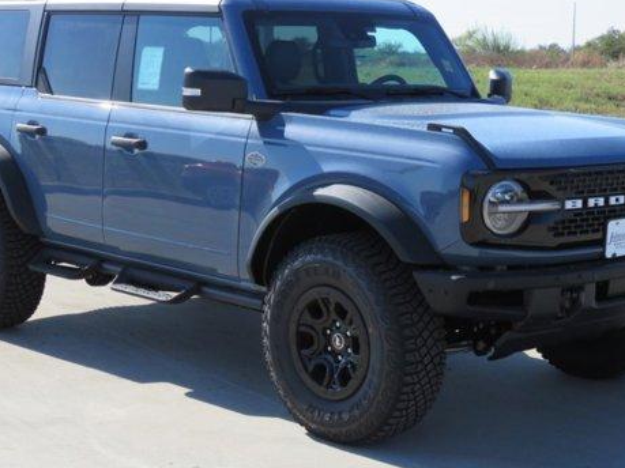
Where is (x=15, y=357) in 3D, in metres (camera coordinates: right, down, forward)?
(-1.55, 0.64, 6.80)

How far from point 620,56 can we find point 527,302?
54.9 metres

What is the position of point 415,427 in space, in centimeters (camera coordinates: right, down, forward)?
(45, 84, 564)

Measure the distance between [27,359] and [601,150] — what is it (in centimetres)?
320

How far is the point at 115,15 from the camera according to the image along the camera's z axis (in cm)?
666

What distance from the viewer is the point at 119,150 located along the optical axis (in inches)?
249

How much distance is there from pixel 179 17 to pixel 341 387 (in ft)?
6.83

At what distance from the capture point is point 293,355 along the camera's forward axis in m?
5.44

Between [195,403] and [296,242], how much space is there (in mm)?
907

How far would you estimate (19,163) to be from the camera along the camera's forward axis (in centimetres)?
701

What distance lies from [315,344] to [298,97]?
122 cm

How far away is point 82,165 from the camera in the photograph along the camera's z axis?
656cm

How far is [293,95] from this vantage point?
19.5 ft

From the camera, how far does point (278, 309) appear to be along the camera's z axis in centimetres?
545

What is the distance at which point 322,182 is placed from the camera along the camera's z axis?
210 inches

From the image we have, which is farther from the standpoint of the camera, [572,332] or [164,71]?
[164,71]

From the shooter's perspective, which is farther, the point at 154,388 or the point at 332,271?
the point at 154,388

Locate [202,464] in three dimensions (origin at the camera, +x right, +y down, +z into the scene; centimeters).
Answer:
(-43, 90, 506)

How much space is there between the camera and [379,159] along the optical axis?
16.9 feet

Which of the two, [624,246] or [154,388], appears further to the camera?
[154,388]

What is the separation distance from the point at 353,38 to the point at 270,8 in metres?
0.46
